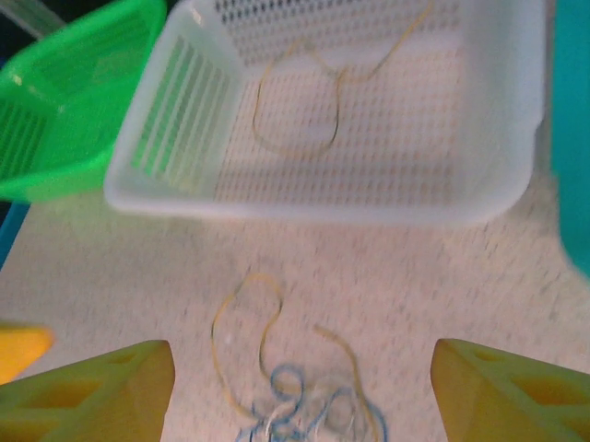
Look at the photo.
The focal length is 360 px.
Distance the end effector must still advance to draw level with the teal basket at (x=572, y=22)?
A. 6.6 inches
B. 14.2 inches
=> A
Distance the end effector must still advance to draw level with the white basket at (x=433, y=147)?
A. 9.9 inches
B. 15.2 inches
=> A
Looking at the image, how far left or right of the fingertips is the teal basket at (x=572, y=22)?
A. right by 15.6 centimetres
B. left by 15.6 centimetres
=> A
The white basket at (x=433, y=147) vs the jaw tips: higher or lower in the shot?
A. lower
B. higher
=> B
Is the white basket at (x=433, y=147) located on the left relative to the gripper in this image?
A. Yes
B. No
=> B
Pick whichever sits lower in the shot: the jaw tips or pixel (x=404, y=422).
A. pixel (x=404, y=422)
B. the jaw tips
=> A
